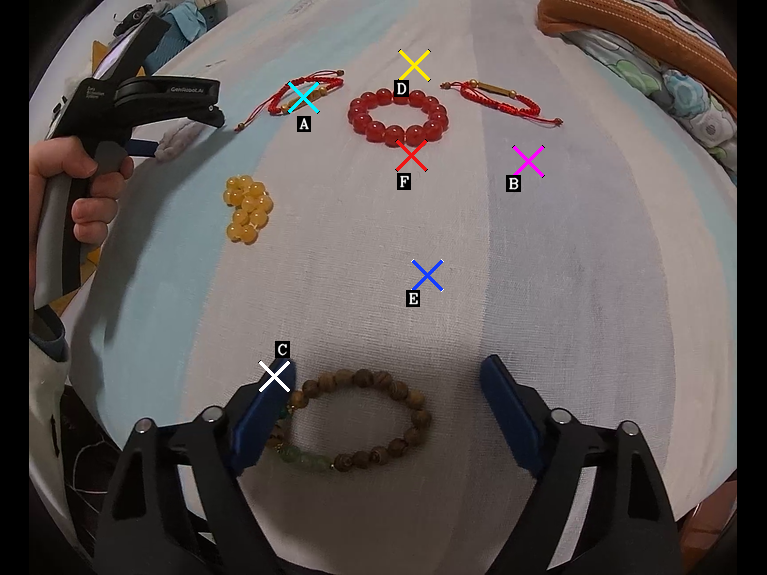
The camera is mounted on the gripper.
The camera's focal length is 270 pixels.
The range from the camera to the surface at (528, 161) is 152 mm.
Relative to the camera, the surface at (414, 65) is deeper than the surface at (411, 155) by 63 mm.
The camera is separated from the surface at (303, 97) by 175 mm.
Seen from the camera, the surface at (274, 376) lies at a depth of 89 mm.
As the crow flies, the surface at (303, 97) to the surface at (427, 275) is 182 mm.
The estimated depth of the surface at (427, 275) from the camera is 126 mm.
